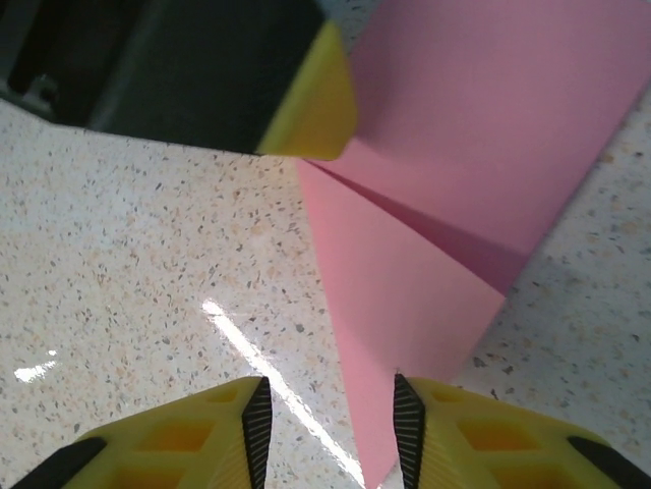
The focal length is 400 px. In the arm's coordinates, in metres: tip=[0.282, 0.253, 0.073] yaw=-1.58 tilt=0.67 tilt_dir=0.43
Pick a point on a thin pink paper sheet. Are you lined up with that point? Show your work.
Thin pink paper sheet: pixel (493, 101)
Going straight down, the gripper lands at: (386, 359)
Error right in the image: about 0.044 m
Error up in the image: about 0.097 m
Image right, in the arm's axes = (cos(yaw), sin(yaw)) = (cos(-1.58), sin(-1.58)) = (-0.009, -1.000)
Image up, in the arm's axes = (-sin(yaw), cos(yaw)) = (1.000, -0.009)
Move = error right * image right + error up * image up = 0.044 * (-0.009, -1.000) + 0.097 * (1.000, -0.009) = (0.097, -0.045) m
Goal = tip + move = (0.282, 0.253) + (0.097, -0.045) = (0.379, 0.208) m
Distance to move = sqrt(0.097^2 + (-0.045)^2) = 0.107 m
Lined up (within 0.02 m)? 0.107 >= 0.02, so no
